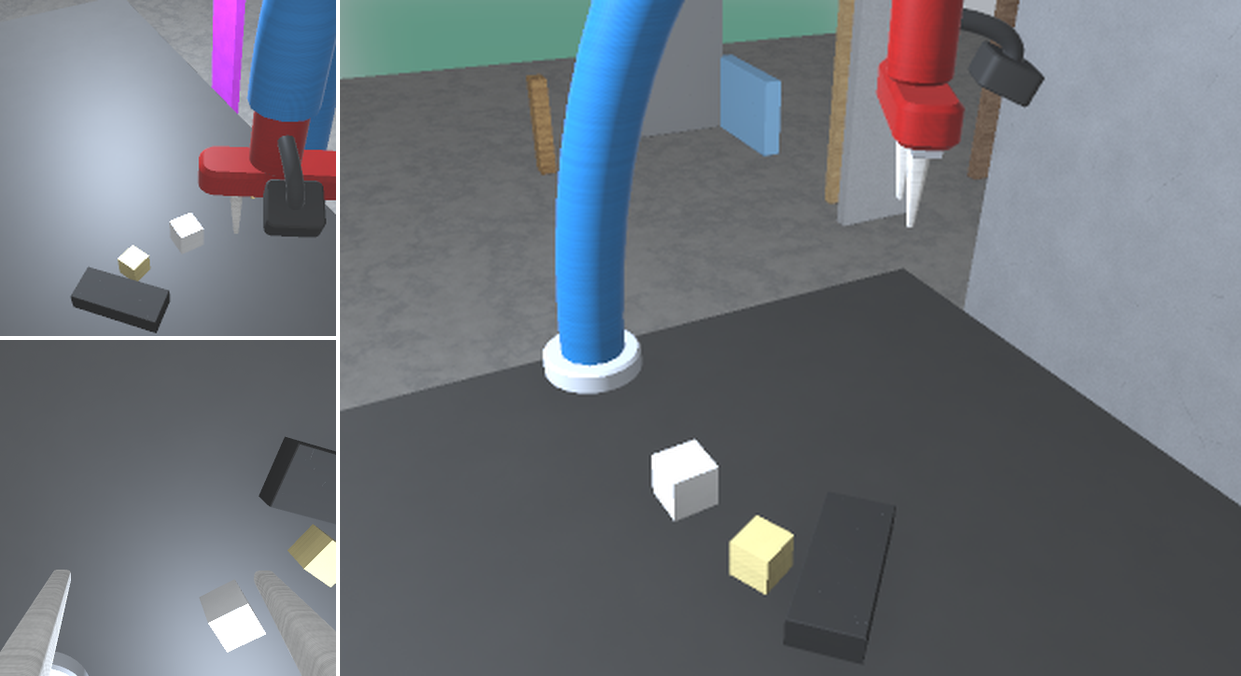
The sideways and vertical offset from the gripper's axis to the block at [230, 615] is 8.0cm to the right and 14.7cm down.
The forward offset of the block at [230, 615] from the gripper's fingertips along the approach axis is 17.0cm.
